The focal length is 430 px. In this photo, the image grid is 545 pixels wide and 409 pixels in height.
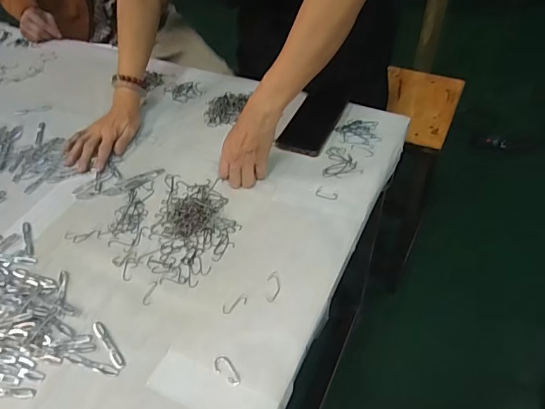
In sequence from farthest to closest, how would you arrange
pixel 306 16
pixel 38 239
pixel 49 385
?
pixel 38 239
pixel 306 16
pixel 49 385

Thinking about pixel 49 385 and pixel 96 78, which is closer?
pixel 49 385

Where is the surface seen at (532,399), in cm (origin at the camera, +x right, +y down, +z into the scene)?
(74.5, 55.8, 123.0)

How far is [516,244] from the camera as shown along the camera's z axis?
1428 millimetres

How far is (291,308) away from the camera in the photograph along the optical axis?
1.715ft

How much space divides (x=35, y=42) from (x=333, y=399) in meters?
1.247

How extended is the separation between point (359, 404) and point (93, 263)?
1.011 m

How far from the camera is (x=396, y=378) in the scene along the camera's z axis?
5.066 feet

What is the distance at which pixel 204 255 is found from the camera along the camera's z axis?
1.935 ft

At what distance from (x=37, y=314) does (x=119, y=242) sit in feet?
0.450

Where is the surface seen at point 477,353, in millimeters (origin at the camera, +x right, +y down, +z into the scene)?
(673, 489, 1408)

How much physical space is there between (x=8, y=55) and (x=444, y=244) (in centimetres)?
147.8

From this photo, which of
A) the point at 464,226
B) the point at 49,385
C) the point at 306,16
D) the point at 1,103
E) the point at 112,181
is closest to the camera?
the point at 49,385

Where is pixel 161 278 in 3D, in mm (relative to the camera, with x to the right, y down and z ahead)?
(-146, 98, 568)

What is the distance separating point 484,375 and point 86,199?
131.0 centimetres

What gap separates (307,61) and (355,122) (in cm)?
22.2

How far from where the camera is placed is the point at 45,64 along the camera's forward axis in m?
0.993

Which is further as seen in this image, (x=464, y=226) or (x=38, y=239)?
(x=464, y=226)

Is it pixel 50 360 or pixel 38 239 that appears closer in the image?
pixel 50 360

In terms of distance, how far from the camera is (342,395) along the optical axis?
1.270 metres

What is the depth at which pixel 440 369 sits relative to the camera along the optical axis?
4.836ft

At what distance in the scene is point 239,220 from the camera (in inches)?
24.85

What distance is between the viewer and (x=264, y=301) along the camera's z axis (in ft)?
1.737
